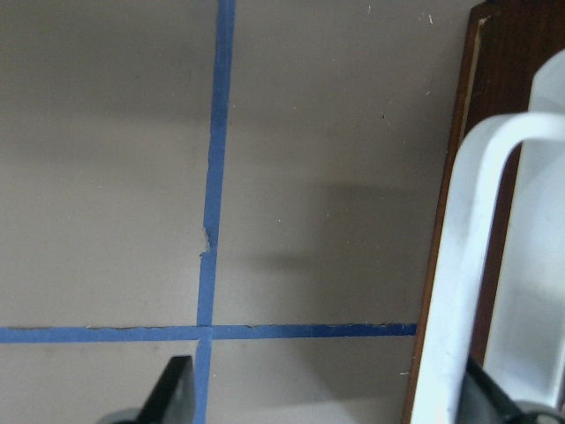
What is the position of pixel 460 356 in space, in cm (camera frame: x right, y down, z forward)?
(5.7, 4.8, 13.4)

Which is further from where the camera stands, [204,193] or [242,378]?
[242,378]

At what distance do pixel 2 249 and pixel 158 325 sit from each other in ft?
0.33

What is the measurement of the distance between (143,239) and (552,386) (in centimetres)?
21.8

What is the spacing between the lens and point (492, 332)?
17.3cm

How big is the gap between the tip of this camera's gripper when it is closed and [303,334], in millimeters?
134

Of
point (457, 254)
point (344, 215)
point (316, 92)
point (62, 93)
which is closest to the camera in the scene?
point (457, 254)

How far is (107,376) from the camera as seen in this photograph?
25.9 cm

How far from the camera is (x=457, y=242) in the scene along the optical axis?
0.458 ft

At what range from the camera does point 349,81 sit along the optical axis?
26.6 centimetres

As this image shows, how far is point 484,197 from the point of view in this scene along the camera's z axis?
0.14 metres

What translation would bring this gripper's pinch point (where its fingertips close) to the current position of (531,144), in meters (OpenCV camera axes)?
(0.087, -0.086, 0.003)

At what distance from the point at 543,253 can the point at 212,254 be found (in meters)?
0.18

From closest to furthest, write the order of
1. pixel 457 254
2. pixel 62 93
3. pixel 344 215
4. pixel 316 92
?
1. pixel 457 254
2. pixel 62 93
3. pixel 316 92
4. pixel 344 215

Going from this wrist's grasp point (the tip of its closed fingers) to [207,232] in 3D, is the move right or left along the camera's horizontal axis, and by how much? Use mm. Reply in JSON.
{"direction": "left", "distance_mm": 62}

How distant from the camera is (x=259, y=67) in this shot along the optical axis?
0.822ft

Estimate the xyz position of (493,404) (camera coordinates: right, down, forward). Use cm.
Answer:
(5.6, 5.3, 11.0)

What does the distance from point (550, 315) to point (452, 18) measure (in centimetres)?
21.0

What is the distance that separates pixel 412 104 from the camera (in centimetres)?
28.1

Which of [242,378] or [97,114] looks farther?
[242,378]

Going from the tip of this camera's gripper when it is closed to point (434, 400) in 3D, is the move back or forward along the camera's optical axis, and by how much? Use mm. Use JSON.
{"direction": "back", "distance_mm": 22}

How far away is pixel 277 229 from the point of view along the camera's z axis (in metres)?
0.27

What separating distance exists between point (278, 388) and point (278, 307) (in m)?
0.06

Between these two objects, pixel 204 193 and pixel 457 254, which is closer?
pixel 457 254

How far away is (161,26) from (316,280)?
18.7 cm

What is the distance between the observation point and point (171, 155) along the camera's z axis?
24.6 cm

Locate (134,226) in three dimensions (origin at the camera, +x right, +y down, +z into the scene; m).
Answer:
(-0.093, 0.010, 0.248)
